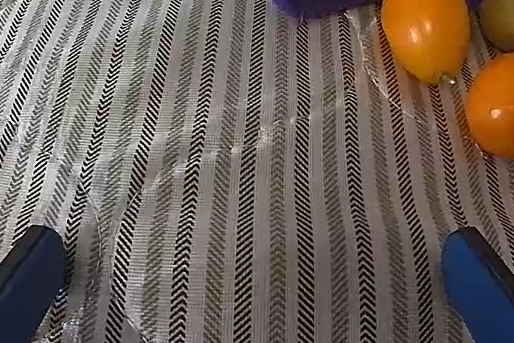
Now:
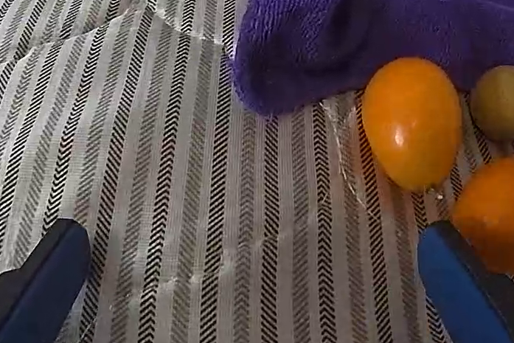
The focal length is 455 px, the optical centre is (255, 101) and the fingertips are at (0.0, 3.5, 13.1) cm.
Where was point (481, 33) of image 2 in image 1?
out of view
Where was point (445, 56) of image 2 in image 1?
out of view
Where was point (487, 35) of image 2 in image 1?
out of view
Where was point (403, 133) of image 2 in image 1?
[418, 29]
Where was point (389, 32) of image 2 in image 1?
out of view
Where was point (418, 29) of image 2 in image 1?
out of view
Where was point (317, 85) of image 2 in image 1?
out of view
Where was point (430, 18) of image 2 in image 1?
out of view
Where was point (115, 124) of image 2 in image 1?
[164, 27]
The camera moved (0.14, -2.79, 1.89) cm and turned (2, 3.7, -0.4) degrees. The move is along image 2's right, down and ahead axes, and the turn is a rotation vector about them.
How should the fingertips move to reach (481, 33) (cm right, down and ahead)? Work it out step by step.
In image 1: out of view, so can't triangulate
Depth ≈ 14.3 cm
Right of the camera ≈ 7.9 cm
Down from the camera ≈ -2.4 cm
From the fingertips = (right, down, depth) - fingertips = (7.9, -2.4, 14.3) - (0.0, 3.5, 13.1) = (7.9, -5.9, 1.2) cm
Would closing now pinch that exact spot? no
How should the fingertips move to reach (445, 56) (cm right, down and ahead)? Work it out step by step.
In image 1: out of view, so can't triangulate
Depth ≈ 15.0 cm
Right of the camera ≈ 6.7 cm
Down from the camera ≈ -1.6 cm
From the fingertips = (right, down, depth) - fingertips = (6.7, -1.6, 15.0) - (0.0, 3.5, 13.1) = (6.7, -5.1, 1.9) cm
Would closing now pinch that exact spot? no
